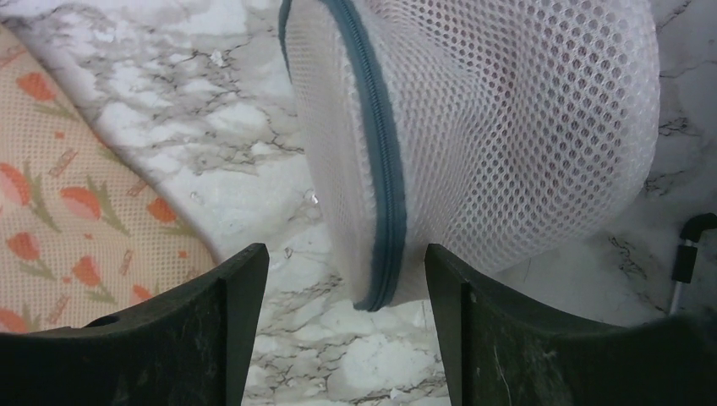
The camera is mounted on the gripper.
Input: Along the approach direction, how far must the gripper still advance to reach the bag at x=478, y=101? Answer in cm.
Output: about 4.1 cm
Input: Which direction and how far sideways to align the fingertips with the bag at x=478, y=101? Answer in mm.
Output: 53 mm right
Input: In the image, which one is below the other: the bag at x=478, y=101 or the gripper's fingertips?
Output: the gripper's fingertips
